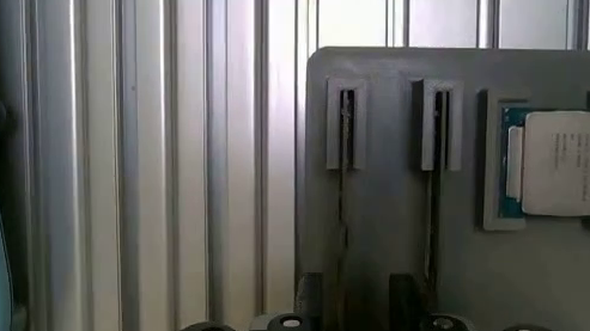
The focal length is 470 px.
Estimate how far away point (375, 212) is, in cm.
20.3
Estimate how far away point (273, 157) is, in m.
0.208
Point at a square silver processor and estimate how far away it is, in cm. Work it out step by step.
Pixel: (570, 145)
Endpoints: (569, 111), (569, 215)
Size in the image = 215 − 111 = 104 px
Physical size ≈ 4.2 cm
Distance from the camera = focal length × physical size / size in the image = 470 × 4.2 / 104 = 19.0 cm
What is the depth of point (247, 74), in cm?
20.7
